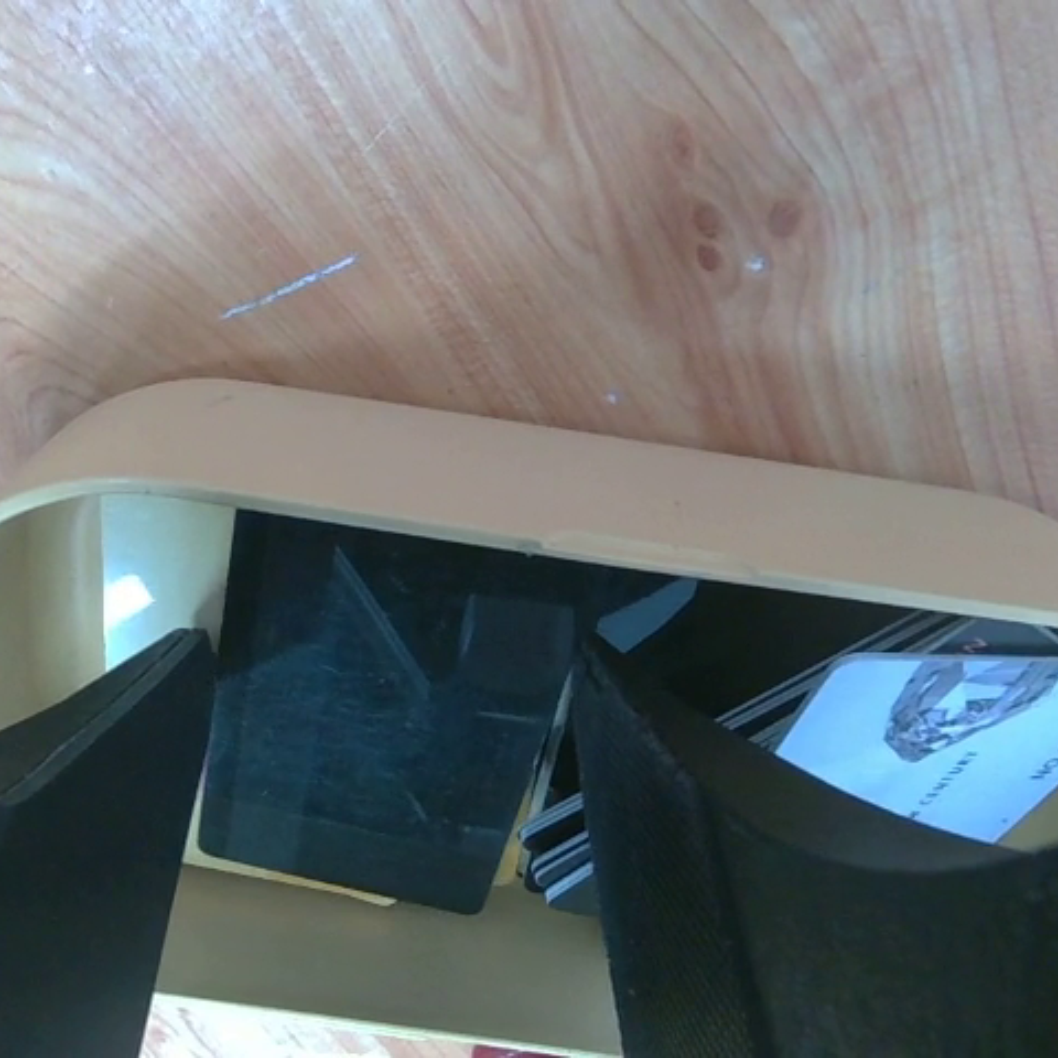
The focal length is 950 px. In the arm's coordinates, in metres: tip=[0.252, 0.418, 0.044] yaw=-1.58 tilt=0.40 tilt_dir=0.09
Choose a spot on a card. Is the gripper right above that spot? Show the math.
Card: pixel (946, 737)
Where the gripper would land: (384, 648)
Offset right in the picture ≈ 0.080 m
Offset up in the picture ≈ -0.001 m
Picture right, in the arm's axes = (cos(yaw), sin(yaw)) = (cos(-1.58), sin(-1.58)) = (-0.009, -1.000)
Picture up, in the arm's axes = (-sin(yaw), cos(yaw)) = (1.000, -0.009)
Move = offset right * picture right + offset up * picture up = 0.080 * (-0.009, -1.000) + (-0.001) * (1.000, -0.009) = (-0.002, -0.080) m
Target = tip + move = (0.252, 0.418) + (-0.002, -0.080) = (0.250, 0.338) m
Length of the move = sqrt((-0.002)^2 + (-0.080)^2) = 0.080 m
Lined up (within 0.02 m)? 0.080 >= 0.02, so no
